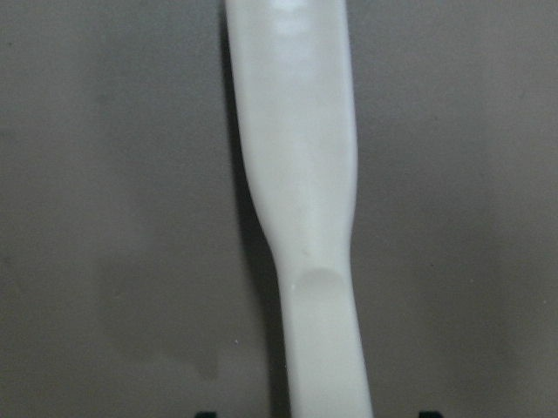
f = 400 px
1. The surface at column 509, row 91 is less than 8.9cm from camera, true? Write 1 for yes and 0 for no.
0
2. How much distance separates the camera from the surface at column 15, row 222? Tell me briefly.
Seen from the camera, the surface at column 15, row 222 lies at a depth of 18.6cm.
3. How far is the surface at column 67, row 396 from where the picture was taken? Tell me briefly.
From where the picture was taken, the surface at column 67, row 396 is about 18.7cm away.
